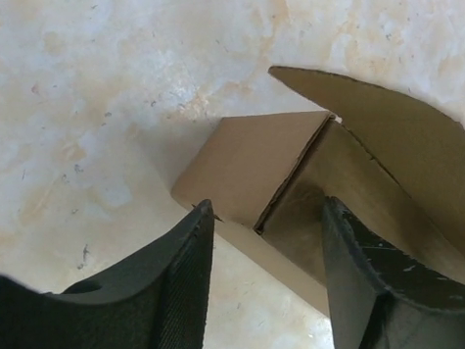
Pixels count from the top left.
**Question:** can u tell if the box seen at (x=394, y=158) is left or right of gripper
**Answer:** I'd say right.

**Question:** How far should I advance the hand so its fingertips are level with the box seen at (x=394, y=158), in inches?
**Answer:** The box seen at (x=394, y=158): 0.4 inches.

